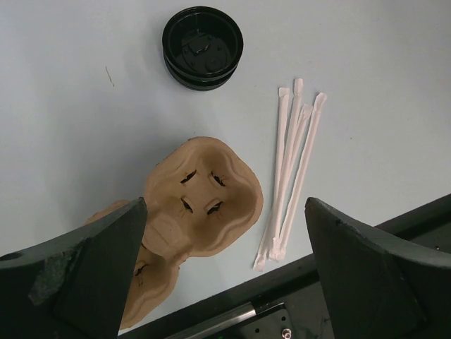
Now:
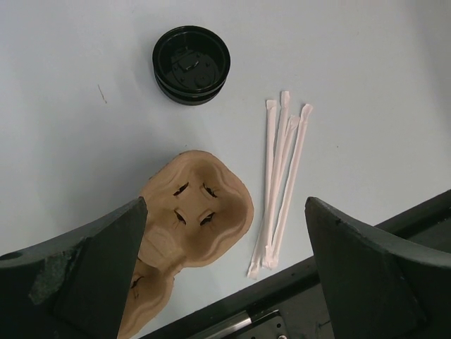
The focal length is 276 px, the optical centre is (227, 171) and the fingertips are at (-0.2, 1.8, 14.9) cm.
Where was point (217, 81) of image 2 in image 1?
[229, 66]
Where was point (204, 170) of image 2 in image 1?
[213, 158]
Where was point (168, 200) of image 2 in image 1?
[175, 188]
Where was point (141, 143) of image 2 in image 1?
[149, 128]
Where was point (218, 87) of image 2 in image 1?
[229, 72]
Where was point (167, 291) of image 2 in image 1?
[172, 280]
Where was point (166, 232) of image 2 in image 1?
[172, 220]
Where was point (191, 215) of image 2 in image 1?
[198, 204]
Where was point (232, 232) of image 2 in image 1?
[240, 223]
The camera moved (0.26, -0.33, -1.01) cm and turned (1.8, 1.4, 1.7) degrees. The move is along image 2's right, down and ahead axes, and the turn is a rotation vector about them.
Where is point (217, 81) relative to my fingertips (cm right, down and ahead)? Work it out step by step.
In image 1: (229, 66)
Lens distortion: small
Without the rotation = (229, 66) rotated by (-1.8, -1.4, -1.7) degrees = (219, 76)
Shift in y = 76 − 81 = -5 px, too small to triangulate
Estimated depth ≈ 32.2 cm
Right of the camera = (x − centre x) × depth / focal length = (217 − 227) × 32.2 / 276 = -1.2 cm
Down from the camera = (y − centre y) × depth / focal length = (81 − 171) × 32.2 / 276 = -10.5 cm
Offset = (right, down, depth) − fingertips = (-1.2, -10.5, 32.2) − (-0.2, 1.8, 14.9) = (-1.0, -12.3, 17.3) cm
Between the fingers? no
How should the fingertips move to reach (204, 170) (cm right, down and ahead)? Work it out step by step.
In image 1: (213, 158)
Lens distortion: small
Without the rotation = (213, 158) rotated by (-1.8, -1.4, -1.7) degrees = (206, 167)
Shift in y = 167 − 170 = -3 px, too small to triangulate
Estimated depth ≈ 29.1 cm
Right of the camera = (x − centre x) × depth / focal length = (204 − 227) × 29.1 / 276 = -2.4 cm
Down from the camera = (y − centre y) × depth / focal length = (170 − 171) × 29.1 / 276 = -0.1 cm
Offset = (right, down, depth) − fingertips = (-2.4, -0.1, 29.1) − (-0.2, 1.8, 14.9) = (-2.2, -1.9, 14.2) cm
Between the fingers? no
